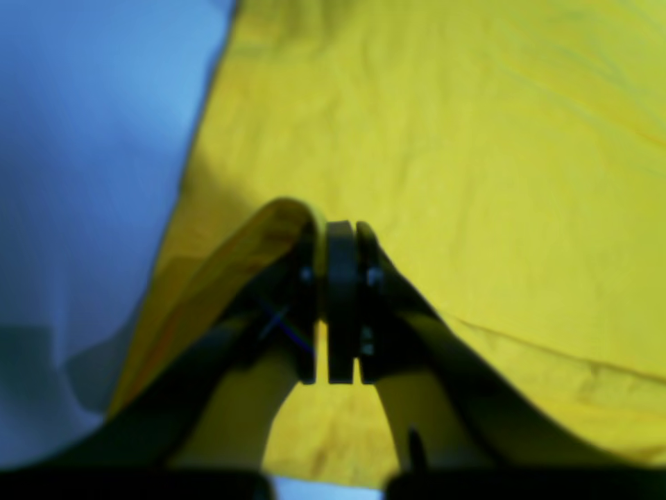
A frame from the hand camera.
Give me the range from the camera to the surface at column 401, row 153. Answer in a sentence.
The camera depth at the surface at column 401, row 153 is 9 inches.
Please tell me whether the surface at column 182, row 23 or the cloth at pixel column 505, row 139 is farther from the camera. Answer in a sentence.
Between the surface at column 182, row 23 and the cloth at pixel column 505, row 139, the more distant from the lens is the cloth at pixel column 505, row 139.
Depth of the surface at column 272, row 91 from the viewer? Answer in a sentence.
Along the camera's viewing axis, the surface at column 272, row 91 is 8 inches out.
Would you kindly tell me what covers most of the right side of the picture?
It is a piece of yellow fabric.
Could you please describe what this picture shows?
A dark gripper is at a raised fold of a yellow cloth, which lies on a bluish surface.
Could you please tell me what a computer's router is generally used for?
Directing data between networks
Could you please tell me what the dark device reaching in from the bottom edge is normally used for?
Gripping and picking things up
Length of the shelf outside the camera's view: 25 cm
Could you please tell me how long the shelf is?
The shelf is 25 cm long.
